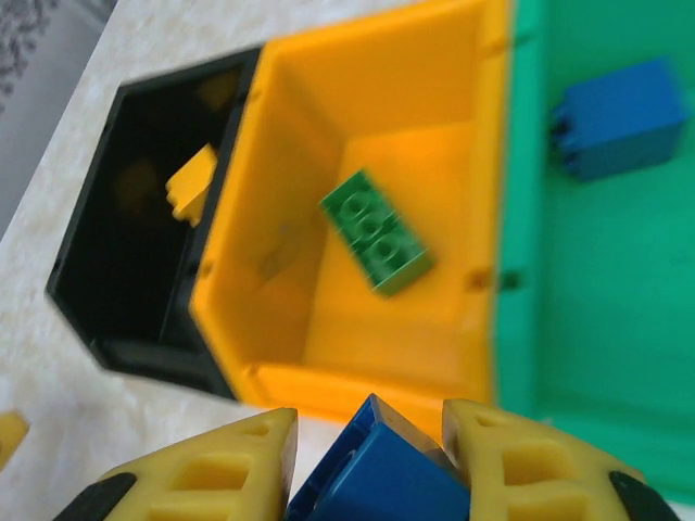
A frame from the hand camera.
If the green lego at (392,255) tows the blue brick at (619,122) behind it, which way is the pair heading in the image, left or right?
Left.

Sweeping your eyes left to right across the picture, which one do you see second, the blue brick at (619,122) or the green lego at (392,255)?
The blue brick.

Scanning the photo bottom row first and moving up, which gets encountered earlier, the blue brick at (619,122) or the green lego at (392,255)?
The green lego.

